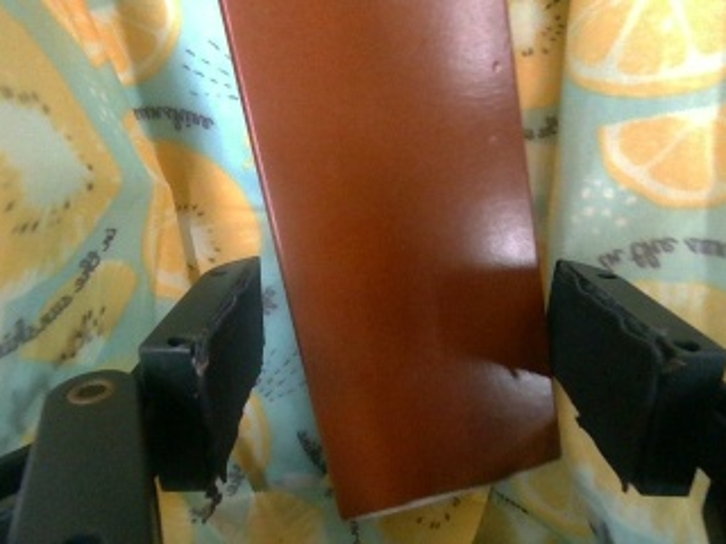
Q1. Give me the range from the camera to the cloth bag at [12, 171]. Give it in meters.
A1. 0.060 m

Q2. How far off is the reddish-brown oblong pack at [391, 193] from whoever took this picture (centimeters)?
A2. 7.8 cm

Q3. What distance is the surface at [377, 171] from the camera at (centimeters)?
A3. 7.7 cm

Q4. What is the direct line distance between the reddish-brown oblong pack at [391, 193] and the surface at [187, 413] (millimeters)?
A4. 45 mm

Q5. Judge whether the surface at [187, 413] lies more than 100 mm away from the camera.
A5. no

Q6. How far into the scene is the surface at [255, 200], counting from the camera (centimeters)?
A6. 13.2 cm

